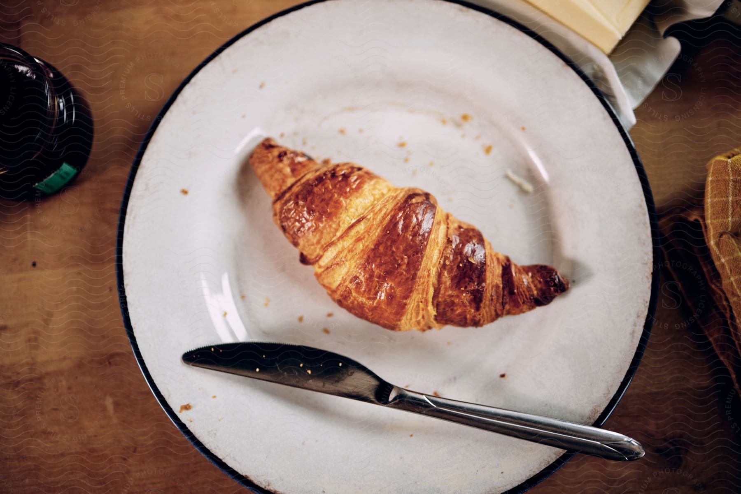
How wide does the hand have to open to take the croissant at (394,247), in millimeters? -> Roughly 61 millimeters.
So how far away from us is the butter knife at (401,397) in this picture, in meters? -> I'd say 0.200 meters.
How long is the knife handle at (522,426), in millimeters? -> Estimated 112 millimeters.
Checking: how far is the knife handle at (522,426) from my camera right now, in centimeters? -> Roughly 19.3 centimeters from the viewpoint.
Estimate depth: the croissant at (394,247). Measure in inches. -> That's 7.4 inches.
